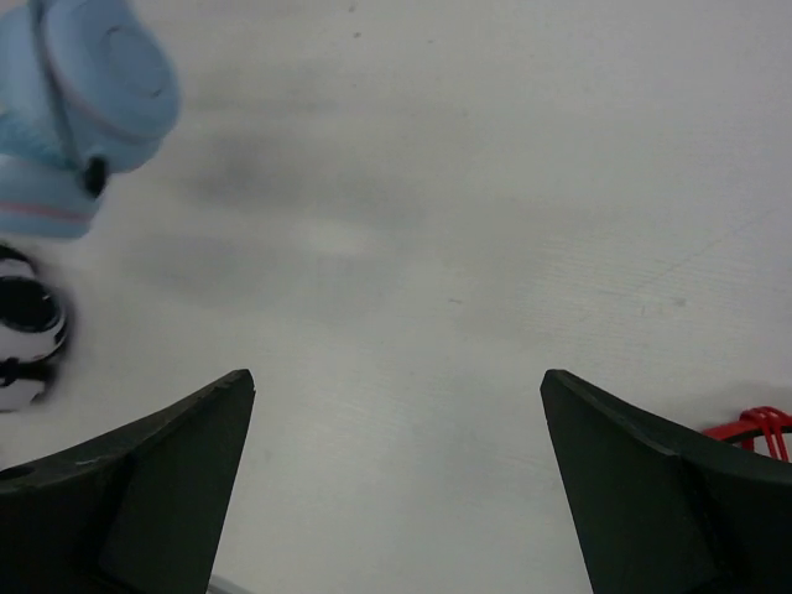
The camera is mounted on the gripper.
* **the blue cups at (x=81, y=105) lateral side relative to the gripper:** left
* **the blue cups at (x=81, y=105) axial distance ahead of gripper:** 155 mm
